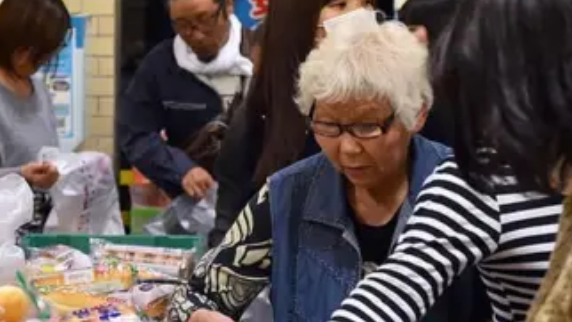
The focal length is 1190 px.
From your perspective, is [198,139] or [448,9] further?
[198,139]

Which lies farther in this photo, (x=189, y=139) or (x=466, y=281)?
(x=189, y=139)

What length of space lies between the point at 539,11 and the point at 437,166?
36.4 inches

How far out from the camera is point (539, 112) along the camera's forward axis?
129 cm

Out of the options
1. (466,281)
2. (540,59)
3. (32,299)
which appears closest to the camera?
(540,59)

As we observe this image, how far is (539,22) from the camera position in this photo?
1303mm

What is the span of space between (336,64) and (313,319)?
0.49 m

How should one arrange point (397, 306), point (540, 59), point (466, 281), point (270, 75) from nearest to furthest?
point (540, 59), point (397, 306), point (466, 281), point (270, 75)

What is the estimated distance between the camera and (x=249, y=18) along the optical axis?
6542mm

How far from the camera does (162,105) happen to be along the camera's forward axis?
5.07 metres

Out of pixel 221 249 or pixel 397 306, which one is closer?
pixel 397 306

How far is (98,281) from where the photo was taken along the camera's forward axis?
2942mm

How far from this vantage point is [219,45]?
4.94 m

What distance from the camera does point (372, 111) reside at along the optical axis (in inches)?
85.3

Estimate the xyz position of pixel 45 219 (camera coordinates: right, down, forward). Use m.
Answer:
(-0.89, 0.22, 4.34)

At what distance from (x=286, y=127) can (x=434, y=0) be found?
4.58 feet

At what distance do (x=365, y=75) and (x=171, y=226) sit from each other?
2.62 metres

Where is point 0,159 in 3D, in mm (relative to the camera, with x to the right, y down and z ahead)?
(-1068, -8, 4382)

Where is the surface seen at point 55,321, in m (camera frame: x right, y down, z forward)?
(-0.34, 0.24, 1.75)

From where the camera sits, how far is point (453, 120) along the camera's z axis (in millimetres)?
1420

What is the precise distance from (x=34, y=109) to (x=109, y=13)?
4.81ft

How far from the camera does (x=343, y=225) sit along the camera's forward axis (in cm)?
227

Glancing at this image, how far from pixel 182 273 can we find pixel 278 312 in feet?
3.31
